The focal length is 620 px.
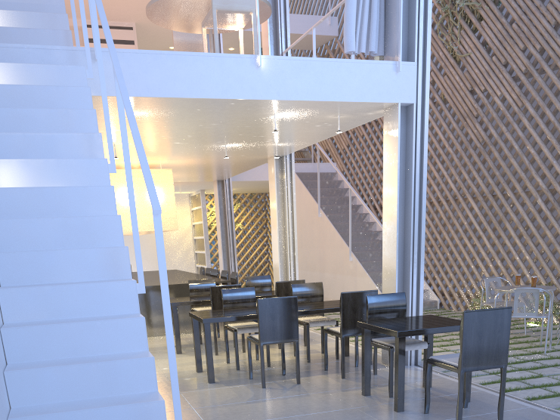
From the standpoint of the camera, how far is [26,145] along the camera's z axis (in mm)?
2295

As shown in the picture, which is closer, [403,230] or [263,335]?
[263,335]

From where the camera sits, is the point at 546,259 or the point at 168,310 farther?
the point at 546,259

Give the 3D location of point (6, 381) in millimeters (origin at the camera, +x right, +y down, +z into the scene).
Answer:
(-671, 394, 1492)

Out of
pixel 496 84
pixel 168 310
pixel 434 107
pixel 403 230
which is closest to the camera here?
pixel 168 310

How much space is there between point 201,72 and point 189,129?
78cm

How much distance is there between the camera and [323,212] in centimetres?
648

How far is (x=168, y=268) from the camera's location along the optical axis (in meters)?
8.46

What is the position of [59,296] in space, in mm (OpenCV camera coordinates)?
(-607, 226, 1759)

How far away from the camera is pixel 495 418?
219 cm

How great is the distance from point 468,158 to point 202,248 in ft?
12.1

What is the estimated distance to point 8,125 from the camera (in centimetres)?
239

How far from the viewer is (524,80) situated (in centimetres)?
497

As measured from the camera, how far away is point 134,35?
6.72 m

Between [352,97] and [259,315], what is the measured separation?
1.05m

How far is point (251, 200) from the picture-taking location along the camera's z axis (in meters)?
9.01

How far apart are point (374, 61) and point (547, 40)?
2.15 metres

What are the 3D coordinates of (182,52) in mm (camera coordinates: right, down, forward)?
(-391, -582, 2935)

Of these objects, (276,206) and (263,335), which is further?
(276,206)

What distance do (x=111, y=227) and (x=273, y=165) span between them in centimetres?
305

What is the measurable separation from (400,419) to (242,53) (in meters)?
1.94

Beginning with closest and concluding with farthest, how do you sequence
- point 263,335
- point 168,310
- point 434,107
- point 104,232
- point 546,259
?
point 168,310 → point 104,232 → point 263,335 → point 546,259 → point 434,107

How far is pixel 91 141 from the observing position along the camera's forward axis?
236 centimetres
